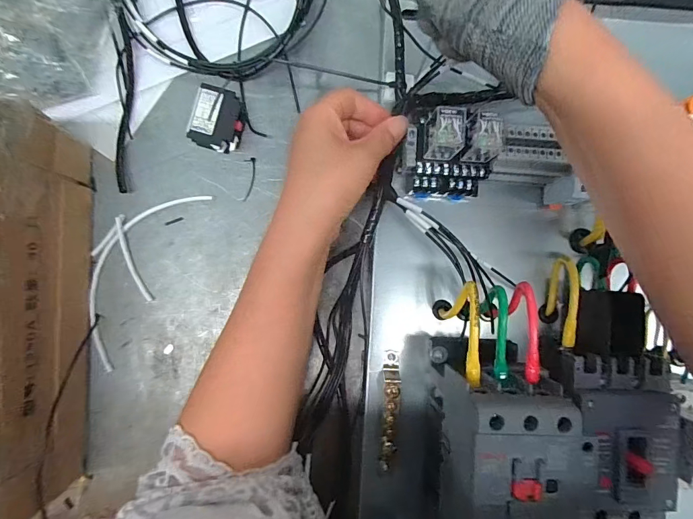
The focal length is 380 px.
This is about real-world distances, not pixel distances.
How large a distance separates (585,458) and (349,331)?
18.6 centimetres

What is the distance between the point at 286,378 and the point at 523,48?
0.247 m

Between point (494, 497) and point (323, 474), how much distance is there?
0.507 feet

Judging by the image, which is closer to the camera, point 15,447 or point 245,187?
point 15,447

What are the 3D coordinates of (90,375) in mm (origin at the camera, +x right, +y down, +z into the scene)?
(-220, 100, 327)

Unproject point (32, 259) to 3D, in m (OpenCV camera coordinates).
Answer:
(-0.221, 0.000, 0.269)

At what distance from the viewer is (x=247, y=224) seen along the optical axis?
0.339 metres

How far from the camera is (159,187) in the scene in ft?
1.099

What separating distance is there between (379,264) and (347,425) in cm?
14.3

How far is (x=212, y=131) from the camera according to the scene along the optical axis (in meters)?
0.316

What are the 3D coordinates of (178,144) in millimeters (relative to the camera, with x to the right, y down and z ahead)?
(-148, -102, 336)

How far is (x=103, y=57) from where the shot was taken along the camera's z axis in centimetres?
32.7

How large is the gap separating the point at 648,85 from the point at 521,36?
6.9 cm

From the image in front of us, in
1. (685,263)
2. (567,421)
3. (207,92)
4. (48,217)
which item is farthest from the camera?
(207,92)

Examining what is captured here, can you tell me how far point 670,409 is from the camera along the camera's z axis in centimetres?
27.4

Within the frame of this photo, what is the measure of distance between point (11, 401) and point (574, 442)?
0.353 m

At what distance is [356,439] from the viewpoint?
0.331 meters

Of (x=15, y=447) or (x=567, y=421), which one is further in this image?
(x=15, y=447)

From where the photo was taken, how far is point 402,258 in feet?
1.092

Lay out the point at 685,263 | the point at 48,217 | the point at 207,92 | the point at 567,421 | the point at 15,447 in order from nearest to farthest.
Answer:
the point at 685,263, the point at 567,421, the point at 15,447, the point at 48,217, the point at 207,92

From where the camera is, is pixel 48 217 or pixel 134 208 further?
pixel 134 208

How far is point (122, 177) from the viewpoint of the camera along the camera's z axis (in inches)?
12.99

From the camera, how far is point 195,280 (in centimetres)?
33.5
